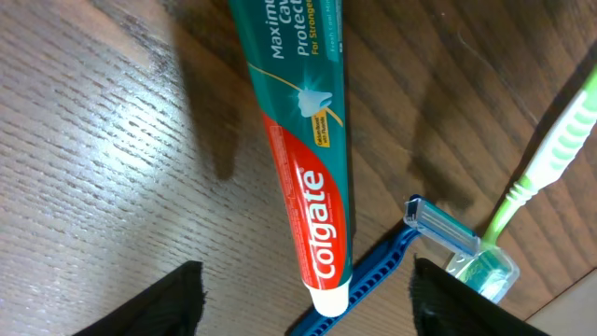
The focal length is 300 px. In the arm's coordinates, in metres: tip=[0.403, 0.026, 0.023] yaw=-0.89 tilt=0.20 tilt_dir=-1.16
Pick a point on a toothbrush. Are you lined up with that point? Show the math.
Toothbrush: pixel (550, 148)
Going straight down, the gripper lands at: (289, 237)
Offset right in the image ≈ 0.103 m
Offset up in the image ≈ 0.026 m
Image right, in the arm's axes = (cos(yaw), sin(yaw)) = (cos(-0.89), sin(-0.89)) = (0.629, -0.777)
Image up, in the arm's axes = (-sin(yaw), cos(yaw)) = (0.777, 0.629)
Move = offset right × image right + offset up × image up = 0.103 × (0.629, -0.777) + 0.026 × (0.777, 0.629) = (0.085, -0.064) m
Target = tip + move = (0.403, 0.026) + (0.085, -0.064) = (0.488, -0.038) m
Length of the move = √(0.085² + (-0.064)²) = 0.106 m
Lined up (within 0.02 m)? 0.106 ≥ 0.02, so no
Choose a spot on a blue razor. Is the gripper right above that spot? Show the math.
Blue razor: pixel (374, 271)
Going straight down, the gripper lands at: (289, 237)
Offset right in the image ≈ 0.039 m
Offset up in the image ≈ -0.031 m
Image right, in the arm's axes = (cos(yaw), sin(yaw)) = (cos(-0.89), sin(-0.89)) = (0.629, -0.777)
Image up, in the arm's axes = (-sin(yaw), cos(yaw)) = (0.777, 0.629)
Move = offset right × image right + offset up × image up = 0.039 × (0.629, -0.777) + (-0.031) × (0.777, 0.629) = (0.000, -0.050) m
Target = tip + move = (0.403, 0.026) + (0.000, -0.050) = (0.403, -0.024) m
Length of the move = √(0.000² + (-0.050)²) = 0.050 m
Lined up (within 0.02 m)? 0.050 ≥ 0.02, so no
